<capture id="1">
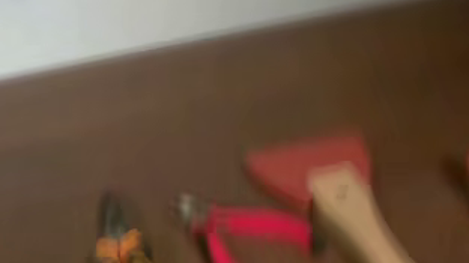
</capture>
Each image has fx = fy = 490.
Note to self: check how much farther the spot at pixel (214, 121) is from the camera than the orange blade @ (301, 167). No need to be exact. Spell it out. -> Seventy-seven millimetres
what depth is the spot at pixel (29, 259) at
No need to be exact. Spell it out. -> Three hundred forty millimetres
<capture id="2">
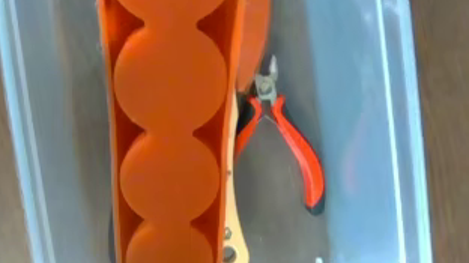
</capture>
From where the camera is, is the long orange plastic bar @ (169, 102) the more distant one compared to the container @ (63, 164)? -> No
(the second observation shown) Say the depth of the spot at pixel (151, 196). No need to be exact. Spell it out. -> Sixty-nine millimetres
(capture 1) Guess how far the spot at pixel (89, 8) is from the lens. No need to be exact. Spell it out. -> Five hundred sixty-six millimetres
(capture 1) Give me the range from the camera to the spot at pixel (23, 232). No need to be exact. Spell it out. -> Three hundred sixty-one millimetres
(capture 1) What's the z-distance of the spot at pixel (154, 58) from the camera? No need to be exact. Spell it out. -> Five hundred ninety-three millimetres
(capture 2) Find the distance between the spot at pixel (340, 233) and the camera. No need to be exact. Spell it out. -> Three hundred fifty millimetres
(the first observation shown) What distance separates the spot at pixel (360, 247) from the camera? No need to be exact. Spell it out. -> Three hundred eighteen millimetres
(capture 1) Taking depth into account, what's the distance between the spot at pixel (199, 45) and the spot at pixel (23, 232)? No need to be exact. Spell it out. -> Three hundred thirty-two millimetres
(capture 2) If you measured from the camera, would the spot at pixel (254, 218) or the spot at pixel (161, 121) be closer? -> The spot at pixel (161, 121)
